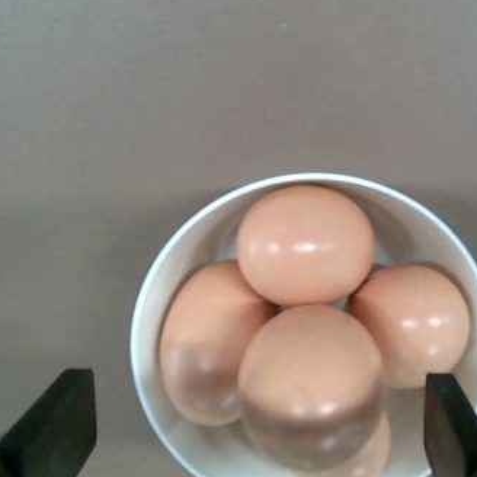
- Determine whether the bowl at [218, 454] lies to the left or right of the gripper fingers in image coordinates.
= left
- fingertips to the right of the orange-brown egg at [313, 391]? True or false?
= False
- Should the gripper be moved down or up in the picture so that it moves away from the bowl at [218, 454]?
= up
